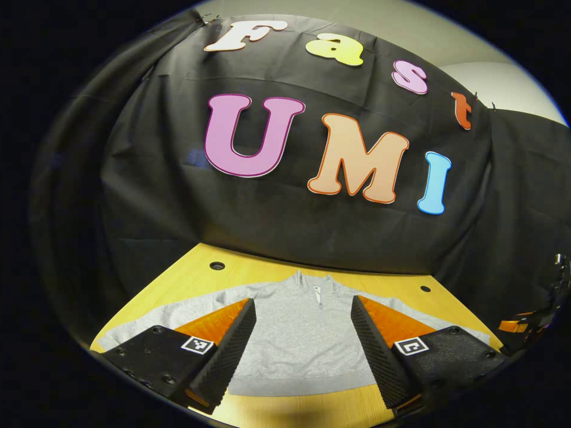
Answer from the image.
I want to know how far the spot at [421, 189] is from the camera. That's 58 cm.
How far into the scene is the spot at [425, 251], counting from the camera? Its depth is about 64 cm.
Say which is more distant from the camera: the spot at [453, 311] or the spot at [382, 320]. The spot at [453, 311].
